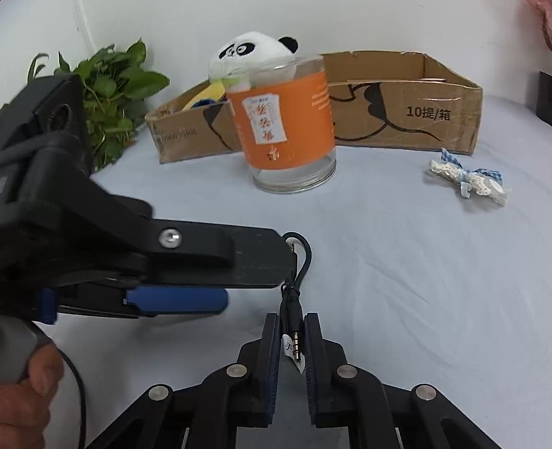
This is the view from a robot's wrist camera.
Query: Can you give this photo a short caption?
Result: Gripper jaws and a small black cable
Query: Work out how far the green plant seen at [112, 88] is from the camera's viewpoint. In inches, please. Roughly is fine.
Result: 18 inches
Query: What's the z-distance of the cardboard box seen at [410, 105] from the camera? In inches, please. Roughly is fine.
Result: 8 inches
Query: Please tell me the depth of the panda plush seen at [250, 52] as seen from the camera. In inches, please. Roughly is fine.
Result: 13 inches
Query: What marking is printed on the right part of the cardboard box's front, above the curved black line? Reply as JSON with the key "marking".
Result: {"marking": "10提/箱"}
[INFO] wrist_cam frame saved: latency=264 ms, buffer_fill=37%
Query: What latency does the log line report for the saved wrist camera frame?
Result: The log line reports a latency of 264 ms.
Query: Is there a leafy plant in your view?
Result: Yes, there is a leafy green plant at the left of the view.
